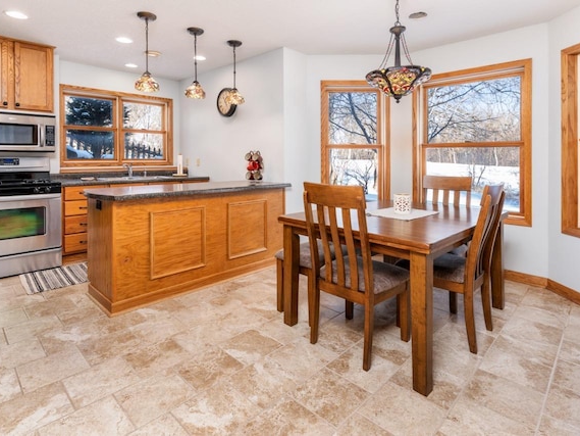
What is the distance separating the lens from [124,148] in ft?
17.8

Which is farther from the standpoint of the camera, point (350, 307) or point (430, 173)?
point (430, 173)

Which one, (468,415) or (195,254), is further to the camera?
(195,254)

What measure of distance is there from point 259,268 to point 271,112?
5.61 feet

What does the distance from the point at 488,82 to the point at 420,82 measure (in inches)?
71.5

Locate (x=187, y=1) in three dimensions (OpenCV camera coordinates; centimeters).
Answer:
(-80, -168, 300)

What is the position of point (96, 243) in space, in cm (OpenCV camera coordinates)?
(-152, 20, 300)

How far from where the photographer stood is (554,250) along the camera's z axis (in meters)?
3.49

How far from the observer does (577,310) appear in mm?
2990

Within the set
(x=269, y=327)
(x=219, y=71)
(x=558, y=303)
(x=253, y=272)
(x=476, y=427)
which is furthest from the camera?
(x=219, y=71)

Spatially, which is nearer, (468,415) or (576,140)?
(468,415)

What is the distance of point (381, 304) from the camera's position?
3.04m

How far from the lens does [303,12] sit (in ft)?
10.6

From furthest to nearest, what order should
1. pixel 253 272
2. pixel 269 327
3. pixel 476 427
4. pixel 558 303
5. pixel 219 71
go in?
1. pixel 219 71
2. pixel 253 272
3. pixel 558 303
4. pixel 269 327
5. pixel 476 427

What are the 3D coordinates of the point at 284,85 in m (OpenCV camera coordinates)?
(-0.06, -1.42, 4.15)

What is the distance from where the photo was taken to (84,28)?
3.53m

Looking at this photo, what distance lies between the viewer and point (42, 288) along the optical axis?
3377mm

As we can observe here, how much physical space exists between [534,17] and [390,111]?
1.52 metres

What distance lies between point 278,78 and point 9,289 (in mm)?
3290

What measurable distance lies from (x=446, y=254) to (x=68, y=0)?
11.1ft

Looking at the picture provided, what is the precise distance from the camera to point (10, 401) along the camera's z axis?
5.83ft

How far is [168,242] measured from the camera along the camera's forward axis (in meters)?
3.11

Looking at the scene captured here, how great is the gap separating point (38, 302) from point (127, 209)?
1.12 metres
